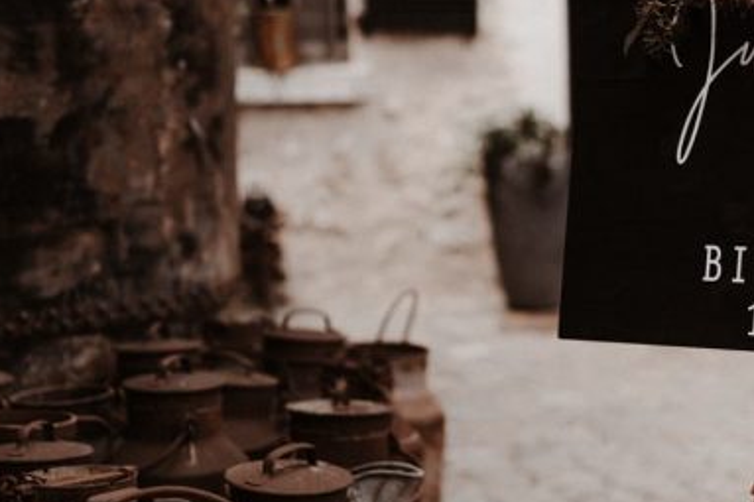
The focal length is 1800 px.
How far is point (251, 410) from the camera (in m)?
4.039
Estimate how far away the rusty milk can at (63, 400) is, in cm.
404.7
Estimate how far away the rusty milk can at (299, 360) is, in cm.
450.0
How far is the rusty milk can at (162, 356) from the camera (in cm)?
426.6
